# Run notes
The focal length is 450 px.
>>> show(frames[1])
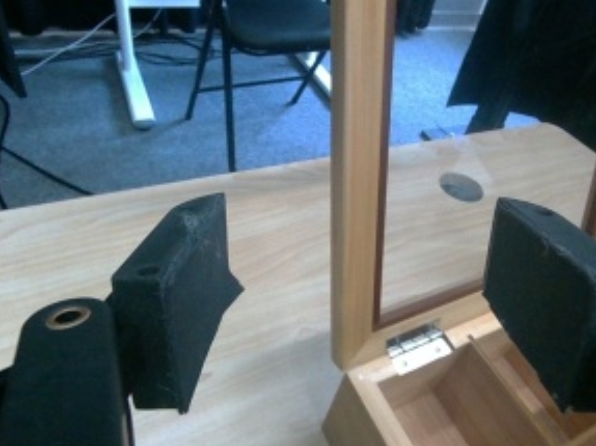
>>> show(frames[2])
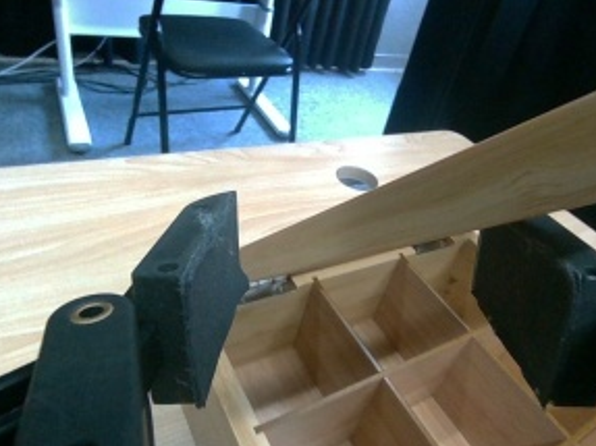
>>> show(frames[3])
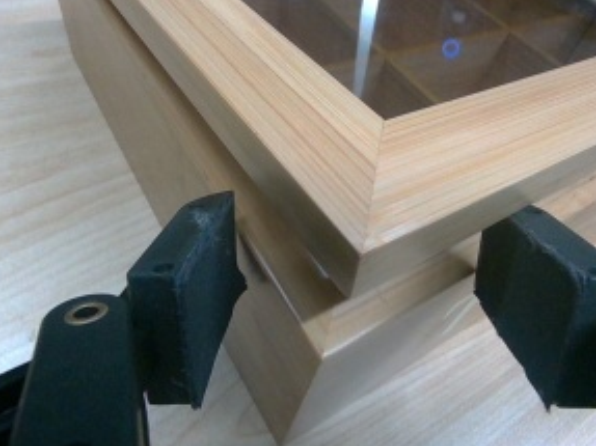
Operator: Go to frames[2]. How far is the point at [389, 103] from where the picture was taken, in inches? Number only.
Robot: 89.0
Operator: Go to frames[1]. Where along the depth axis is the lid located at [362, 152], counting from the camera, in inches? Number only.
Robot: 7.5
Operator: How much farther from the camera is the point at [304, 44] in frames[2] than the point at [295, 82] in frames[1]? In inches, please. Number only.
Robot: 18.9
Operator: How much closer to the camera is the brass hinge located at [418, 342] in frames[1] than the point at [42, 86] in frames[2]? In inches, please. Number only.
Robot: 58.1
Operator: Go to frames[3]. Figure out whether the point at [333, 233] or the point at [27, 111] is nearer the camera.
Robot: point at [333, 233]
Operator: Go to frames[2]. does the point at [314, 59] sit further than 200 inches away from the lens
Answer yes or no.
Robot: No
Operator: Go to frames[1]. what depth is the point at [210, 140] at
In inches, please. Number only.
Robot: 58.0
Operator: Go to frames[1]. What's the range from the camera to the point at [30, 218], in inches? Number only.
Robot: 14.7
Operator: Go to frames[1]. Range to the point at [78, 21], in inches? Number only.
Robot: 71.0
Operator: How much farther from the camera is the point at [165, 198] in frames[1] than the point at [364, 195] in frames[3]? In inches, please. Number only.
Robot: 13.6
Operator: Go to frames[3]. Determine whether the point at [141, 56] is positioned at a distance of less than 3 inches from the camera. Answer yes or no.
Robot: No
